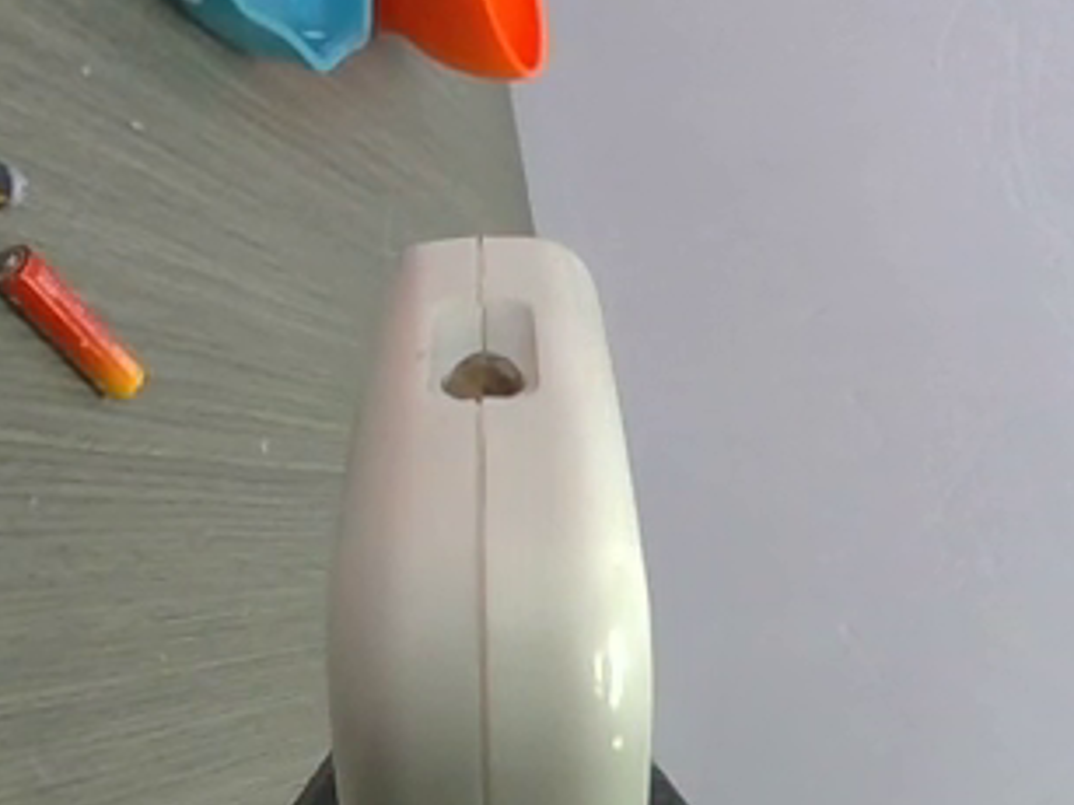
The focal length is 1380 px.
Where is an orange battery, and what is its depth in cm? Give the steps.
Position in the image: (19, 271)
Endpoints: (0, 255), (136, 391)
Size in pixels = √((136 − 0)² + (391 − 255)²) = 192 px
True size ≈ 4.2 cm
Distance from the camera = focal length × true size ÷ size in pixels = 1380 × 4.2 ÷ 192 = 30.2 cm
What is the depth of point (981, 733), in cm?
72.8
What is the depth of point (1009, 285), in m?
0.719
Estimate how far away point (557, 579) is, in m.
0.075
